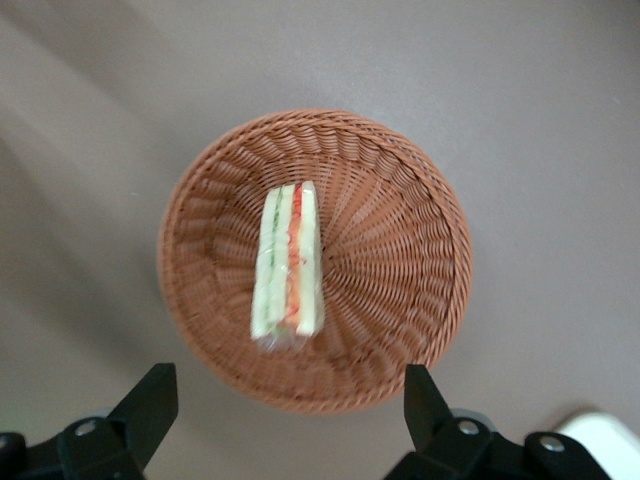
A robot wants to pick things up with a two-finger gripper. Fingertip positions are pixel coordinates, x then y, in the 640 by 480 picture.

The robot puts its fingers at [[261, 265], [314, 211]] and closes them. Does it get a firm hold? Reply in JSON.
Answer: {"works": false, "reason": "finger_hits_object"}

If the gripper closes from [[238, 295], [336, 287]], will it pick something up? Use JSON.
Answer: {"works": true}

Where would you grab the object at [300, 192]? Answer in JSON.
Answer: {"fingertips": [[235, 285], [341, 285]]}

